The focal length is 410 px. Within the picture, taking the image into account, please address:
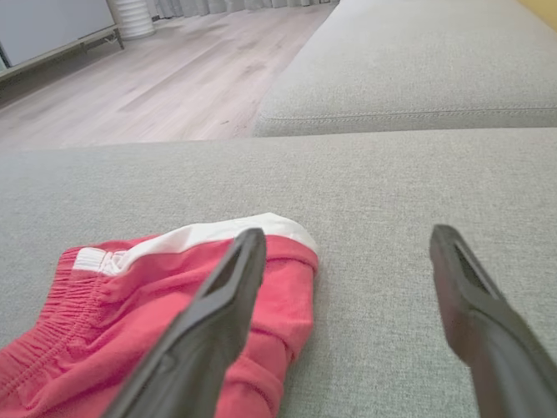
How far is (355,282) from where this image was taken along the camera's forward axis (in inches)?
9.54

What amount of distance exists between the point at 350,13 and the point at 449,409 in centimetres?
106.4

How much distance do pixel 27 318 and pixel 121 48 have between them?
10.426 ft

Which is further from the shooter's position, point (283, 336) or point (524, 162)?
point (524, 162)

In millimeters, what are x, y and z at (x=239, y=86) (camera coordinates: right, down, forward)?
(-171, -557, 1907)

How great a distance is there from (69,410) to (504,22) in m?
0.897

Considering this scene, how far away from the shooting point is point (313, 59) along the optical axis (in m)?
0.753

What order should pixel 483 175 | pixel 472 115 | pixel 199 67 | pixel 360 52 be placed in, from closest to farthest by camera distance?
pixel 483 175 < pixel 472 115 < pixel 360 52 < pixel 199 67

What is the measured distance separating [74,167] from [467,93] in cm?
50.2

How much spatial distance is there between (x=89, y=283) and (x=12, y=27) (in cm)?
254.4

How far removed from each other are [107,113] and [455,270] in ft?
6.547

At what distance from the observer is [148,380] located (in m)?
0.070

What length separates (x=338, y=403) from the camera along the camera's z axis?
0.190 metres

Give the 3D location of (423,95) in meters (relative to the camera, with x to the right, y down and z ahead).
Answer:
(0.205, -0.162, 0.559)

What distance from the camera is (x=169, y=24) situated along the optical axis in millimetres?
3690

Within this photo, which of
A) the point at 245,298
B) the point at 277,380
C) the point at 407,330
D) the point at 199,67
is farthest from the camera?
the point at 199,67

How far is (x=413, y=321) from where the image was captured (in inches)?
8.37

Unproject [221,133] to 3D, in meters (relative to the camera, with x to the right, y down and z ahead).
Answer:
(-0.198, -0.269, 1.501)

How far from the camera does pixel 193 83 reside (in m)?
2.063

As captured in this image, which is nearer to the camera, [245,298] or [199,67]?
[245,298]

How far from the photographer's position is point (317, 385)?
7.83 inches

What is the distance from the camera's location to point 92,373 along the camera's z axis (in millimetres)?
194

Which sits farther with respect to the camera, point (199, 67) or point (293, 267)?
point (199, 67)
